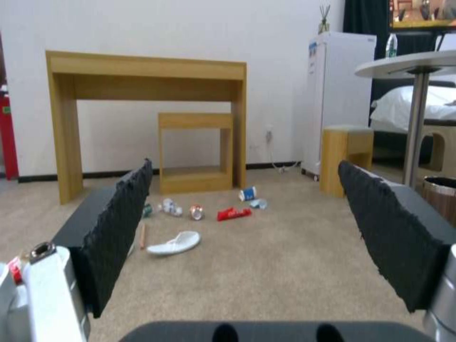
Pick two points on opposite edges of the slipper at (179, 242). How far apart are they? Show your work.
True size ≈ 23.1 cm
Opposite edges: (154, 254), (199, 234)
Size in the image = √((199 − 154)² + (254 − 234)²) = 49 px
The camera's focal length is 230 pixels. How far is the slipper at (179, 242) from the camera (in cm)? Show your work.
Depth = focal length × true size ÷ size in the image = 230 × 23.1 ÷ 49 = 108.4 cm
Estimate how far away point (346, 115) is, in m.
2.109
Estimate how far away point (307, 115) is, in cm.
224.6
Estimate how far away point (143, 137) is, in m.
2.223
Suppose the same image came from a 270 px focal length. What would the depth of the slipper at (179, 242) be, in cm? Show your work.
Depth = focal length × true size ÷ size in the image = 270 × 23.1 ÷ 49 = 127.3 cm
